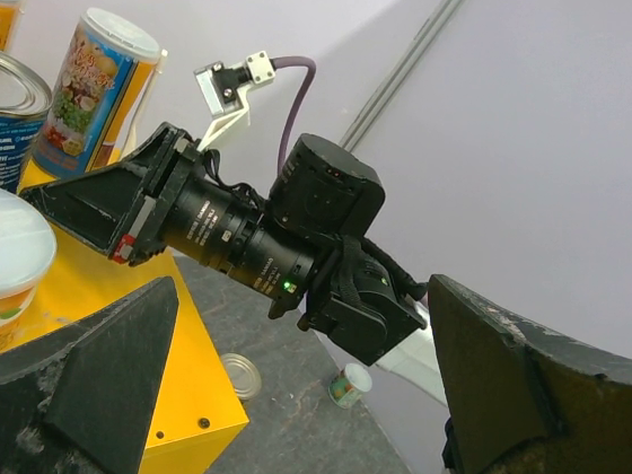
The camera sees the surface at (155, 62) at a depth of 0.374 m.
The nearer to the camera, of the surface at (165, 451) and the surface at (496, 137), is the surface at (165, 451).
The z-distance from the camera to the surface at (26, 139) is 0.265 m.
